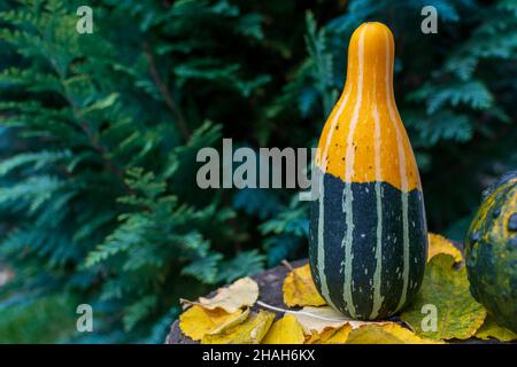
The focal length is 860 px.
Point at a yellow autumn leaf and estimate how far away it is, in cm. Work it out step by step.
Location: (385, 335)
Edges: (349, 333), (439, 342)
Size in the image = √((439 − 349)² + (342 − 333)²) = 90 px
Actual size ≈ 5.3 cm
Distance from the camera = focal length × actual size / size in the image = 860 × 5.3 / 90 = 50.6 cm
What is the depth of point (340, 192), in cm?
53.8
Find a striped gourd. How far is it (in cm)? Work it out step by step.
Location: (367, 192)
Edges: (367, 24), (367, 318)
Size in the image = 318 − 24 = 294 px
Actual size ≈ 18.3 cm
Distance from the camera = focal length × actual size / size in the image = 860 × 18.3 / 294 = 53.5 cm
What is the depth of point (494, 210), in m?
0.517
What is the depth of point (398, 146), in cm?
53.4
